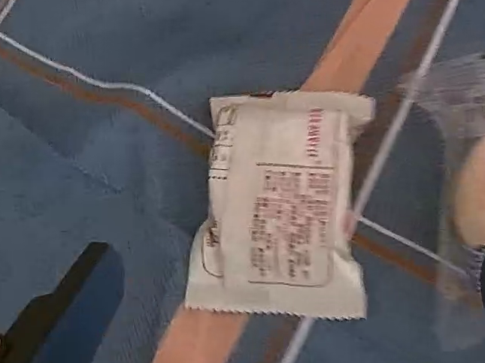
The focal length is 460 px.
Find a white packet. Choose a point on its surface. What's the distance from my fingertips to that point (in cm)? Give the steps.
Where the fingertips would meet: pixel (298, 241), depth ≈ 13.1 cm
White packet: pixel (270, 249), depth ≈ 15.3 cm
Forward = object depth - fingertip depth = 15.3 - 13.1 = 2.2 cm
Right of the fingertips ≈ -1.0 cm
Down from the fingertips ≈ 0.9 cm
Total distance = sqrt(forward^2 + right^2 + down^2) = sqrt(2.2^2 + (-1.0)^2 + 0.9^2) = 2.6 cm
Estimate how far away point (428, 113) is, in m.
0.186
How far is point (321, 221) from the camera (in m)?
0.155
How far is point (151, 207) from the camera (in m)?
0.174
